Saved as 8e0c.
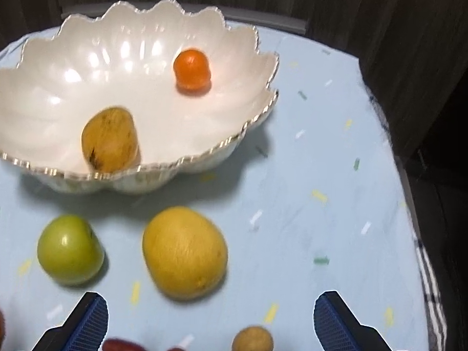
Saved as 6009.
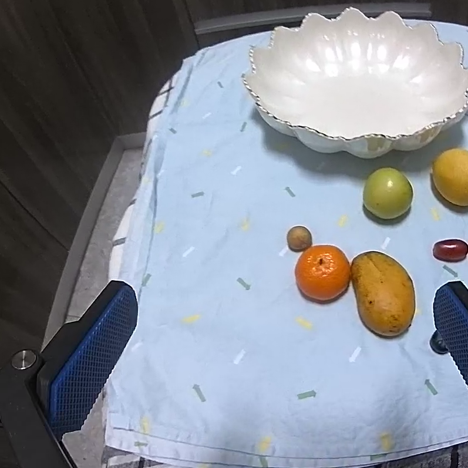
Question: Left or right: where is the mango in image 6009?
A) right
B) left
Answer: A) right

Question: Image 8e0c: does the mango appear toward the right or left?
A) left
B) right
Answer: A) left

